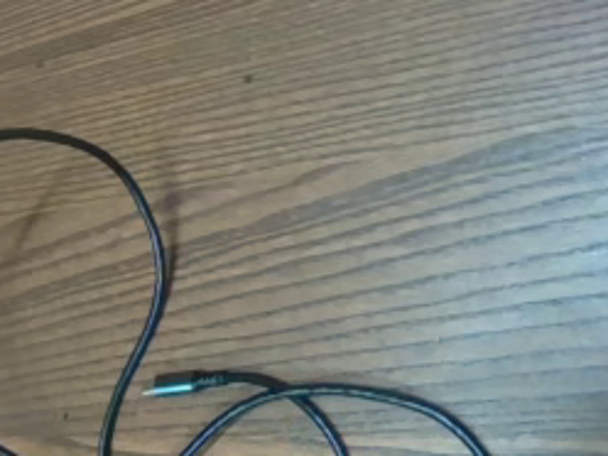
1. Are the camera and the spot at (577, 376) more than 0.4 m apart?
no
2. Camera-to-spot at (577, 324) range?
0.310 m
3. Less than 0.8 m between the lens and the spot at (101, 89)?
yes
